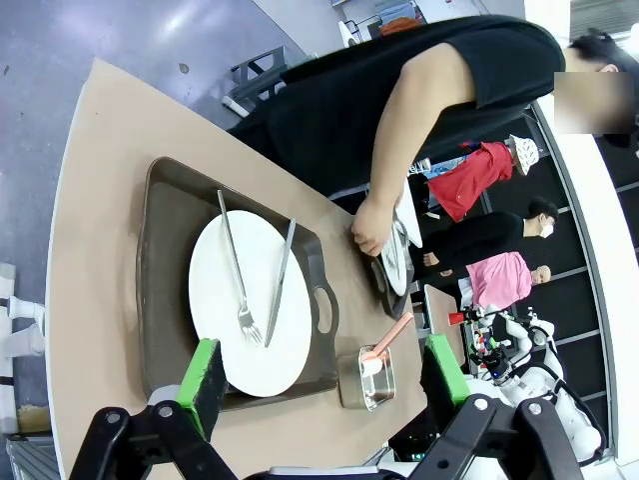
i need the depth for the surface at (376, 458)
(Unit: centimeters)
105.2 centimetres
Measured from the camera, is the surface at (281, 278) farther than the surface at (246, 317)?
yes
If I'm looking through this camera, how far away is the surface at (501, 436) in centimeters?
9.1 centimetres
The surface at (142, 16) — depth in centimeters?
154.7 centimetres
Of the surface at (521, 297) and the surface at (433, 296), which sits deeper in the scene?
the surface at (521, 297)
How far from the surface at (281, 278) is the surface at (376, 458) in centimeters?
86.5 centimetres
